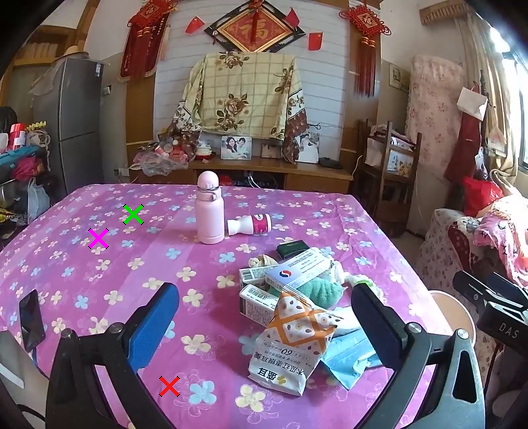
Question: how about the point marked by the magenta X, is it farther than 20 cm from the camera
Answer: Yes.

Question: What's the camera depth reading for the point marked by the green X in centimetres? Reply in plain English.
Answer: 57.8 cm from the camera.

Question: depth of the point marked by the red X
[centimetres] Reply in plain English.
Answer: Looks like 18.0 cm.

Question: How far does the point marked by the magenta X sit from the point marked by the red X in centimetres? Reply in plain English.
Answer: Close to 47.1 cm.

